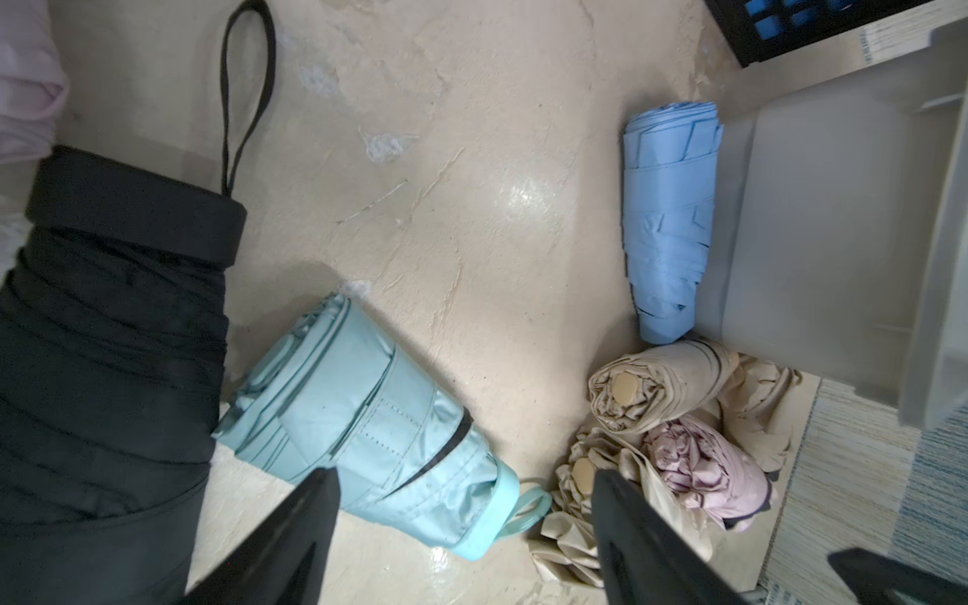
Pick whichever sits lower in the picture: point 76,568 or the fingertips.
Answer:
Point 76,568.
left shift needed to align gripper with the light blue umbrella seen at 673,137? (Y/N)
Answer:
N.
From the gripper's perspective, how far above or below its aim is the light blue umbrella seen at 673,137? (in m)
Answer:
up: 0.074
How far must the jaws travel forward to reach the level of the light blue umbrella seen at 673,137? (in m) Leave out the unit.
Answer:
0.177
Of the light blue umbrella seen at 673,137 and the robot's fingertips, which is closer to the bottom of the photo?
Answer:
The robot's fingertips.
